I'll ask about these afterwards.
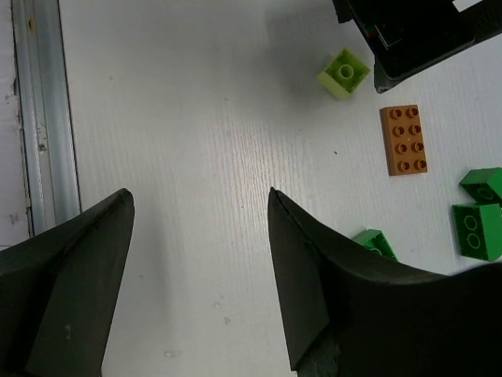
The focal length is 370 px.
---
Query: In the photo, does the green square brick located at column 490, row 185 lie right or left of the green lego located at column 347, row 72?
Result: Right
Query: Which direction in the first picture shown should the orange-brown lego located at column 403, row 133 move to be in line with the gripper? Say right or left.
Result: Left
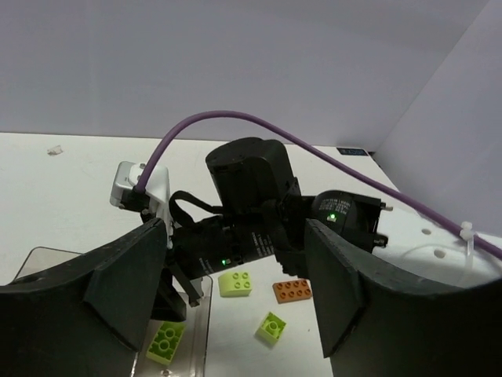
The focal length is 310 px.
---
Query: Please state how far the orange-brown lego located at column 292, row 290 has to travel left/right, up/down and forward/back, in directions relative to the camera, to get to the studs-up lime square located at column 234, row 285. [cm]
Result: Left: 9.5 cm, then up: 2.0 cm, then back: 3.0 cm
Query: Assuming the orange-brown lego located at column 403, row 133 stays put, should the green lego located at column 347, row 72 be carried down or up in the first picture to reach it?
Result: Down
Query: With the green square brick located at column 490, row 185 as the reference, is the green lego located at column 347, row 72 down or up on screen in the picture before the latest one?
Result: Up
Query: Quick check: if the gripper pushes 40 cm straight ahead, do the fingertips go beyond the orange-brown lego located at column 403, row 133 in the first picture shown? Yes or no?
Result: Yes
